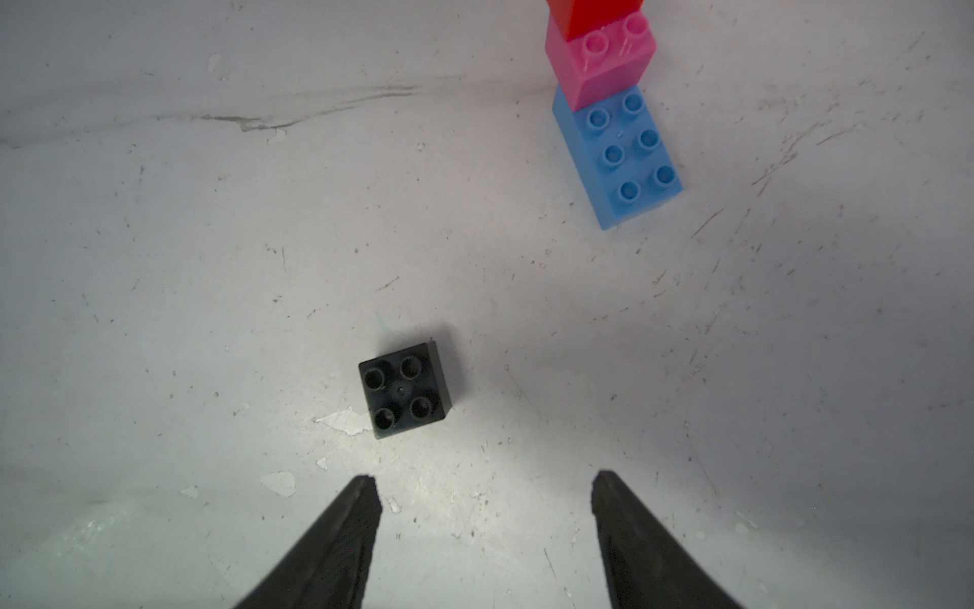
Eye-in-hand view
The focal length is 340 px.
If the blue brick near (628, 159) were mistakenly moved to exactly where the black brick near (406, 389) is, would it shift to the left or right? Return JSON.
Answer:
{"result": "left"}
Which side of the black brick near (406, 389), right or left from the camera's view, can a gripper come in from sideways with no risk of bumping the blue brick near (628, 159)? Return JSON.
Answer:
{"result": "left"}
